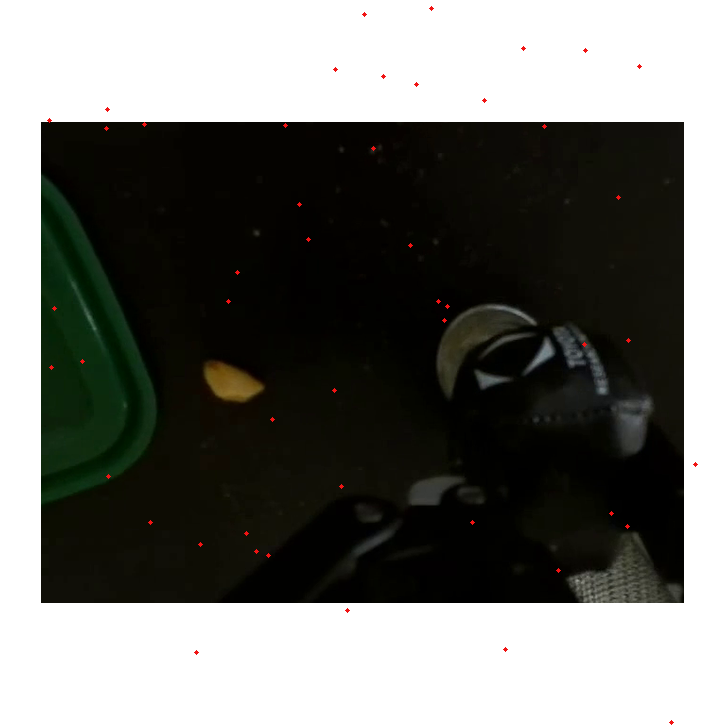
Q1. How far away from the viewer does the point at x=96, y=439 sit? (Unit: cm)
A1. About 19.0 cm

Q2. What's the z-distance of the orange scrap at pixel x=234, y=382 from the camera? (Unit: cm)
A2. About 18.9 cm

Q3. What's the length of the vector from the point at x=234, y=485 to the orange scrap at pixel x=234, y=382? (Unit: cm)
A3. About 3.4 cm

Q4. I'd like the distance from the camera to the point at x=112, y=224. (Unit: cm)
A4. About 17.8 cm

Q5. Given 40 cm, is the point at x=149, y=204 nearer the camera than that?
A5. Yes

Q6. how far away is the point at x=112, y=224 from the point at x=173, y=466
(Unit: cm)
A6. About 6.7 cm

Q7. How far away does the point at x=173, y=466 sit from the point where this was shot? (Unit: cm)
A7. About 19.9 cm

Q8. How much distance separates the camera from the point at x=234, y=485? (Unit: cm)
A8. About 20.4 cm

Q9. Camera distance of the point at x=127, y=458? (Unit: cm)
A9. About 19.3 cm

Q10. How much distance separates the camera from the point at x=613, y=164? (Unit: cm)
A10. About 18.8 cm

